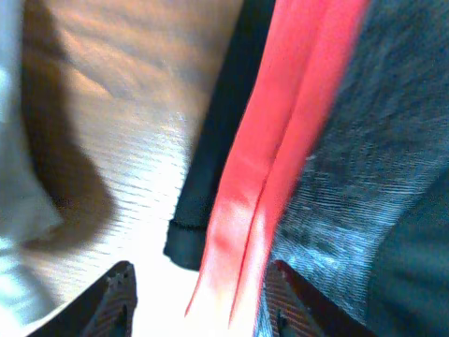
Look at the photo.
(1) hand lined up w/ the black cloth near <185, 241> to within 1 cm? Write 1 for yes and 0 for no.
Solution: 0
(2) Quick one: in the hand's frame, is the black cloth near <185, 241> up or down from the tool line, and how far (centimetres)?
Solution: You'd move 2.5 cm down.
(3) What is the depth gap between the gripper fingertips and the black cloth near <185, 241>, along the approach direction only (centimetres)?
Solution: Something like 4.6 cm.
